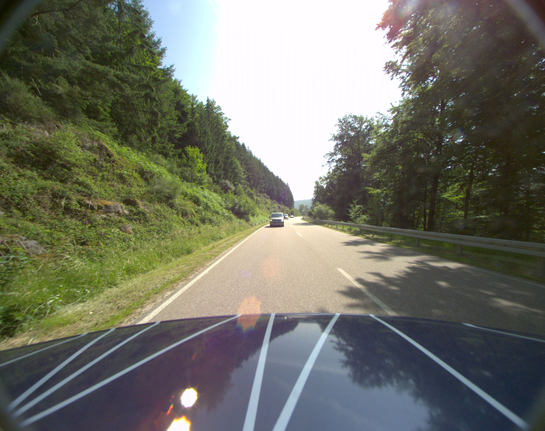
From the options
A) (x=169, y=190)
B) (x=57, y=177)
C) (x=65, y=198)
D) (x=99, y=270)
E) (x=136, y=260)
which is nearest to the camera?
(x=99, y=270)

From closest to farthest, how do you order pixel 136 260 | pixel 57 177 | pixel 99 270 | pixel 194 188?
1. pixel 99 270
2. pixel 136 260
3. pixel 57 177
4. pixel 194 188

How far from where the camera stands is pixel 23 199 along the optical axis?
6.56 metres

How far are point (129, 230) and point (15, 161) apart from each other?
15.9 feet

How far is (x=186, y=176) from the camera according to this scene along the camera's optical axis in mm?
24659

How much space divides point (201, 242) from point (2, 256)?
23.5 feet

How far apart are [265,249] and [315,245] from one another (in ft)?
8.97

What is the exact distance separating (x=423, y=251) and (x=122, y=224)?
13868 mm

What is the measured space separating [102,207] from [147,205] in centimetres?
318

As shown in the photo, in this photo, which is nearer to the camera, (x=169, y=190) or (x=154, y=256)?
(x=154, y=256)

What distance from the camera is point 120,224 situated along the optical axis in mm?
9266

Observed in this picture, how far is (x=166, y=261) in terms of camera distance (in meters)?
7.40

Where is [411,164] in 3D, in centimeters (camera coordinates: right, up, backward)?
(1586, 614, -2202)

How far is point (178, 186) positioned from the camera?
1674 cm

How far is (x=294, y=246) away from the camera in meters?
9.99

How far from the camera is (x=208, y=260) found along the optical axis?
24.0 ft

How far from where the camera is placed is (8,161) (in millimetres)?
7625

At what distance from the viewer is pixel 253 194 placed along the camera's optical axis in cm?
6993

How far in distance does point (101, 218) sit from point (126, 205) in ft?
8.12

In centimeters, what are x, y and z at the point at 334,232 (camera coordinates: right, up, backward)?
(532, -133, -1684)

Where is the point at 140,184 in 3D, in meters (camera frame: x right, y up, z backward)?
(-9.86, 2.49, -14.17)

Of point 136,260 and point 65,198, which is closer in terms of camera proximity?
point 136,260

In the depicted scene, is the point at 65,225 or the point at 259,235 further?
the point at 259,235
